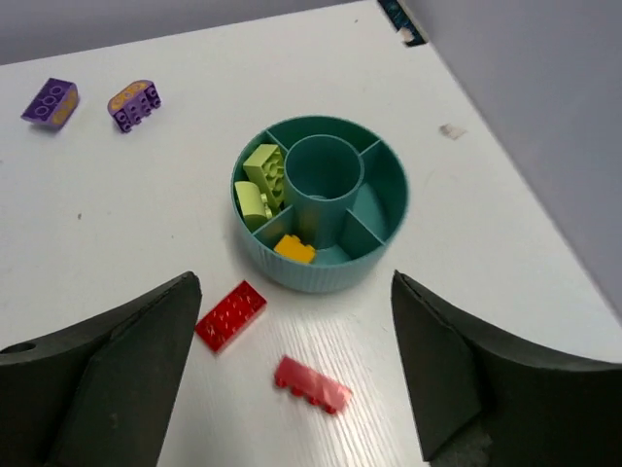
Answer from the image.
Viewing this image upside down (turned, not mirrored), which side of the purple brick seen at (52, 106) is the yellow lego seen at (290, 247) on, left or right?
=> left
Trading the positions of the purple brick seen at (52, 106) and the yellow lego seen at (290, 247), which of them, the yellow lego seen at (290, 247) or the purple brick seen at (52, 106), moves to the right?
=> the purple brick
